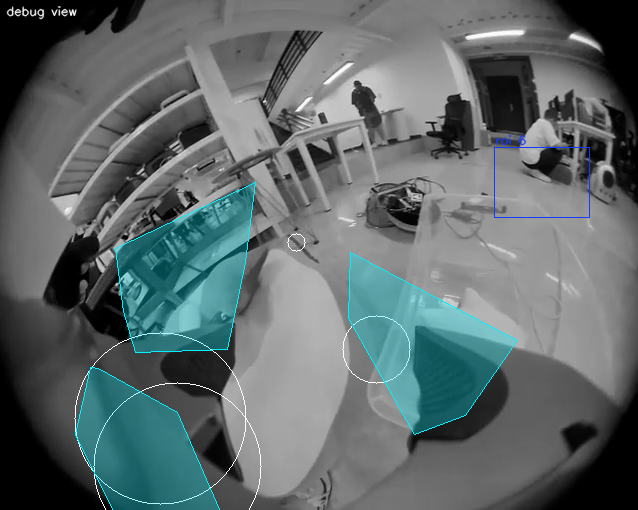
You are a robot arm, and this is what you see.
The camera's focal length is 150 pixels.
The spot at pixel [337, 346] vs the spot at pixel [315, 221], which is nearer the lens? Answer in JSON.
{"value": "spot at pixel [337, 346]"}

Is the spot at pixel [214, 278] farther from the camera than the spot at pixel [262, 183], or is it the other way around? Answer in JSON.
{"value": "spot at pixel [262, 183]"}

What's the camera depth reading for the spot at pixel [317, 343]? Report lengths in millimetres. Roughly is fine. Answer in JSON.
{"value_mm": 299}

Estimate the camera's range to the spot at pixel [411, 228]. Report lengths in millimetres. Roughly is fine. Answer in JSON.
{"value_mm": 728}

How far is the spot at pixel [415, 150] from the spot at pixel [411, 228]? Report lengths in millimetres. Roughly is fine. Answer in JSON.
{"value_mm": 3376}

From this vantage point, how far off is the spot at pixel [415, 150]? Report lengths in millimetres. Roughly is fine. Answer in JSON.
{"value_mm": 2658}

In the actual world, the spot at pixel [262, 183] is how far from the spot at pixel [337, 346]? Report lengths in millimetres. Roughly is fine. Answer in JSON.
{"value_mm": 1733}

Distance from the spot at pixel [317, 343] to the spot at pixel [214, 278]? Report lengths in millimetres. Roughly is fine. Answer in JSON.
{"value_mm": 375}

